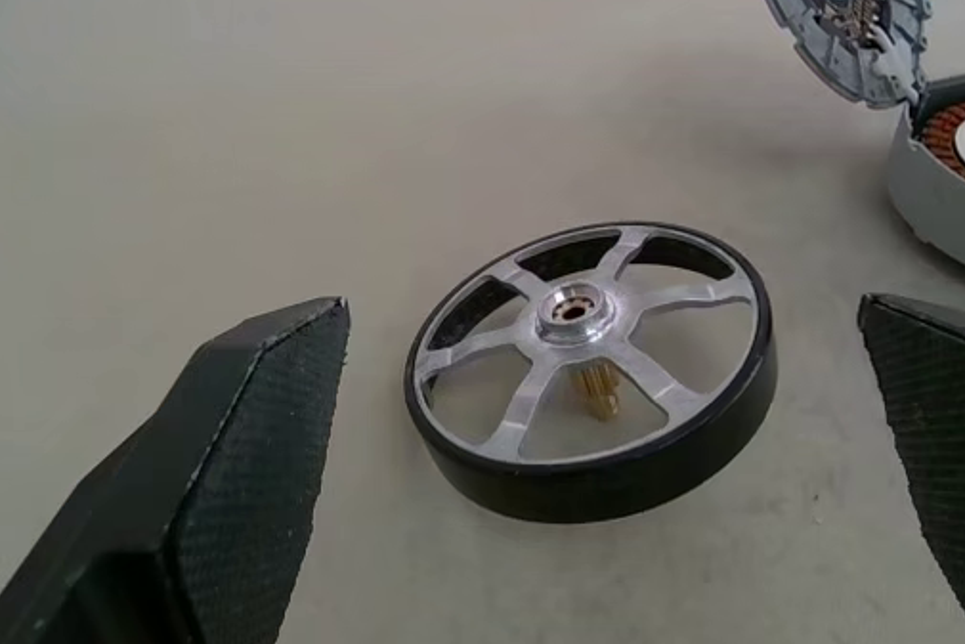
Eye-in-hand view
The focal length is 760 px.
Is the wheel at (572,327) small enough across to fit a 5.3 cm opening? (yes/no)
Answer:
no
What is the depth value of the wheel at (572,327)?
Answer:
approximately 167 mm
